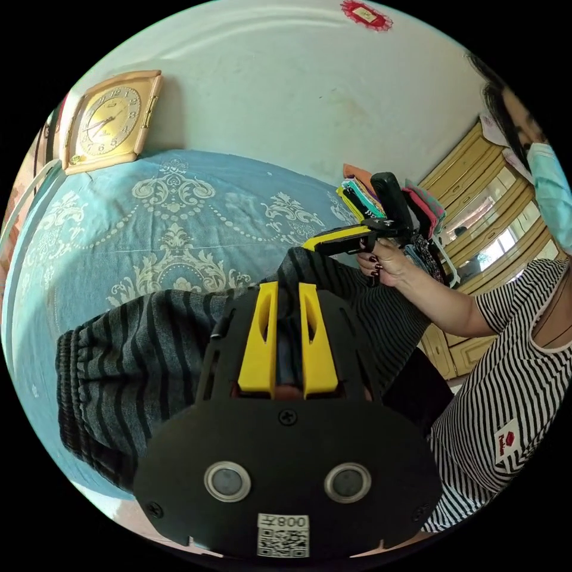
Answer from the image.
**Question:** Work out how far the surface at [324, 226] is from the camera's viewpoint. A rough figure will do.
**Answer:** It's about 74 centimeters away.

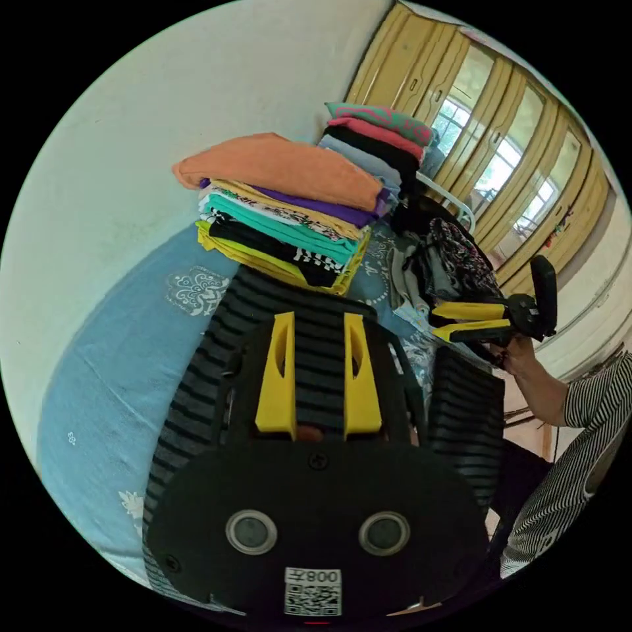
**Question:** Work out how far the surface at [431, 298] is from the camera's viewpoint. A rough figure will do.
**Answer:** It's about 46 centimeters away.

